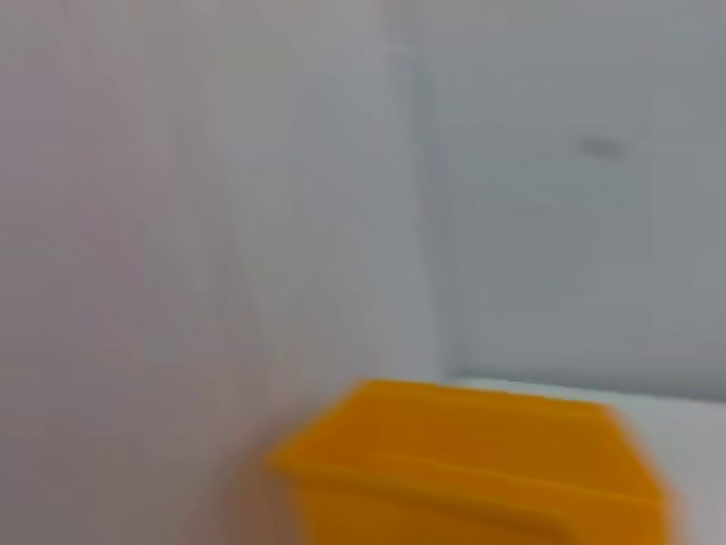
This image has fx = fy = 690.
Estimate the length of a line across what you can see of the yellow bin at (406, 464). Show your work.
Actual span ~ 24.0 cm
Opposite edges: (271, 462), (642, 462)
Apparent span = 642 - 271 = 371 px
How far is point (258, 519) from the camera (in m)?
0.487
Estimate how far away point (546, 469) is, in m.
0.482
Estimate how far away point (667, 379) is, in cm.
76.5
